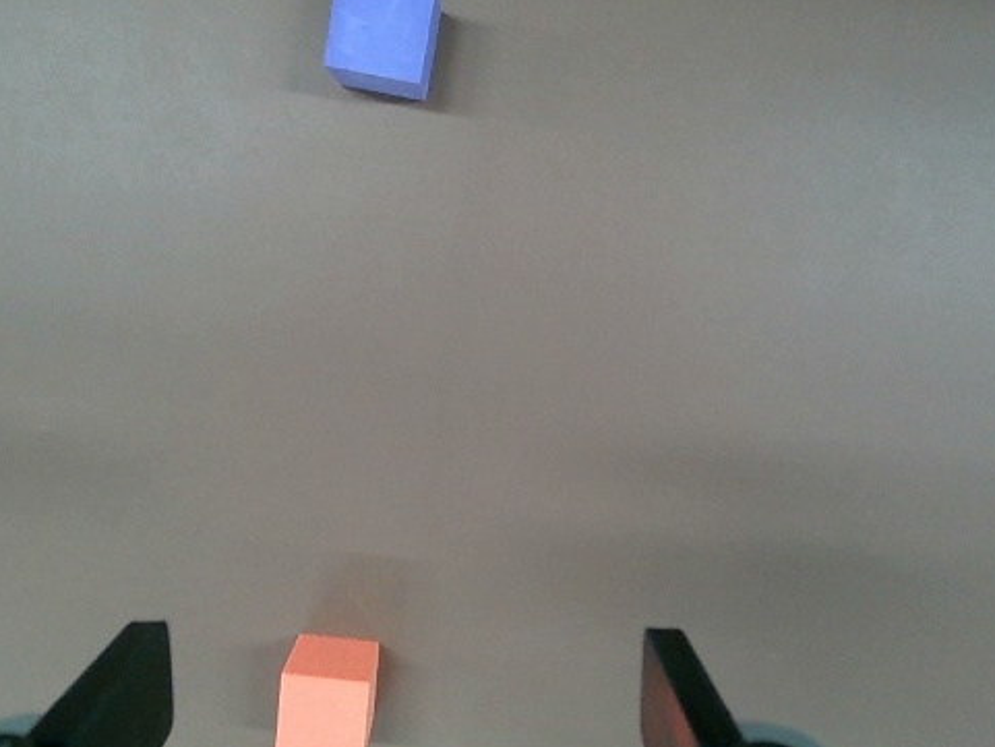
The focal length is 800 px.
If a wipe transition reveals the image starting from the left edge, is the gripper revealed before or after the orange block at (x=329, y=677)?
After

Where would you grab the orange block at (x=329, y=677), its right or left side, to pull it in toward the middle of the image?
Right

